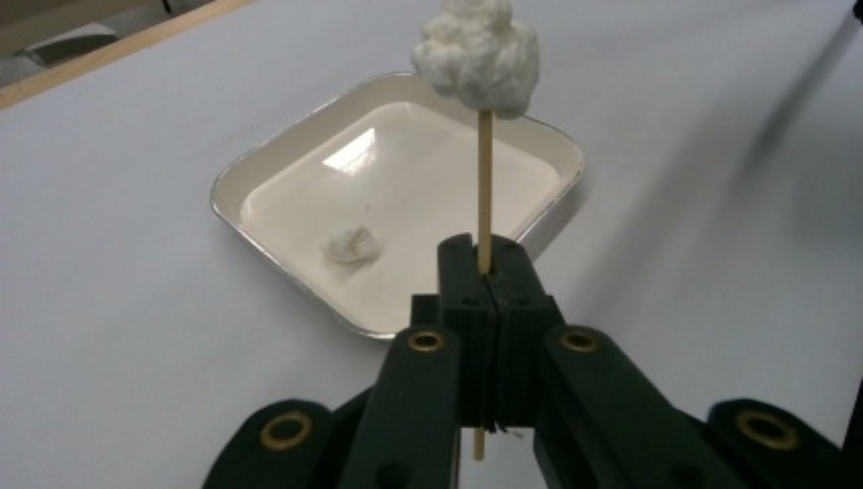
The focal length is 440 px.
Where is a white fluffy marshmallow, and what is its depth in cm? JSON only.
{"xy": [475, 56], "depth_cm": 8.6}
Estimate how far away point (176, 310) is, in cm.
20.1
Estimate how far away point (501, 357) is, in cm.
8.0
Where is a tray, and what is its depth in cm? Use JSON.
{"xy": [369, 166], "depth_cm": 25.2}
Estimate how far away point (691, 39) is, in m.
0.318
